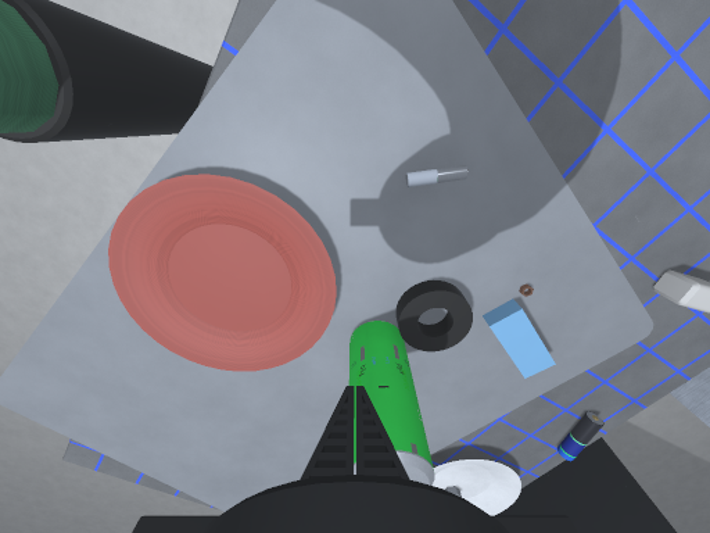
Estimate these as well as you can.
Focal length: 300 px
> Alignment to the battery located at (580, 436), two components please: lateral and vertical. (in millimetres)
right: 258mm; down: 219mm
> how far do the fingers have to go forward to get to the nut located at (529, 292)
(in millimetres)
144mm
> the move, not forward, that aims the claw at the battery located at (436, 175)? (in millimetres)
right: 60mm; up: 70mm
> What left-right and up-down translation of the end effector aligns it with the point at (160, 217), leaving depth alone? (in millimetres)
left: 151mm; up: 39mm
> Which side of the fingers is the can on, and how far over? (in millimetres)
right: 24mm
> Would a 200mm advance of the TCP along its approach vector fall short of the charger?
no
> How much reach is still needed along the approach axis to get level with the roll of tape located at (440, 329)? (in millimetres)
136mm
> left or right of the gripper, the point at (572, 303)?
right
